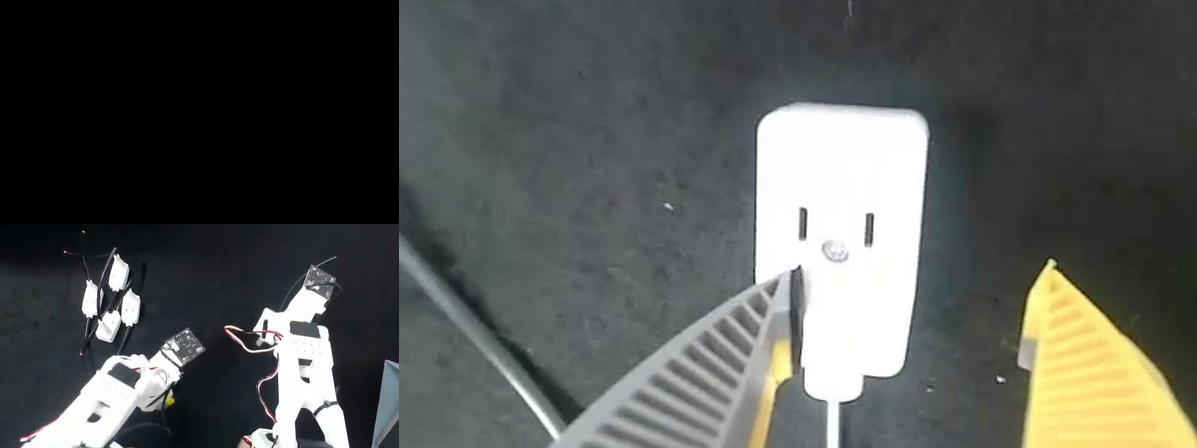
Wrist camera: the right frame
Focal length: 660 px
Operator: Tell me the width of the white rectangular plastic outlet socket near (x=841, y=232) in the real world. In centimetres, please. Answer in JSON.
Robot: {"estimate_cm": 3.0}
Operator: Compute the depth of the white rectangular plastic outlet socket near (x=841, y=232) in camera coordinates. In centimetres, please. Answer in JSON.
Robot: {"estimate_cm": 12.0}
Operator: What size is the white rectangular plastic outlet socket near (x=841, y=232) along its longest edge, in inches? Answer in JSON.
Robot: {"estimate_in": 2.2}
